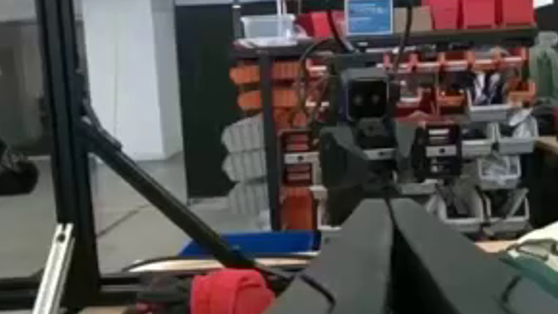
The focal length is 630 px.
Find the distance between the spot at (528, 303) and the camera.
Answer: 66 millimetres
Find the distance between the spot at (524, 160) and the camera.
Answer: 2337 millimetres
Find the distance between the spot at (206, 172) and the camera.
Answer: 4850 millimetres
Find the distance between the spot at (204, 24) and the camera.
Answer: 4835 millimetres
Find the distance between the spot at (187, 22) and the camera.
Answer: 4862 millimetres
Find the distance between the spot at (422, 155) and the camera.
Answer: 605 millimetres
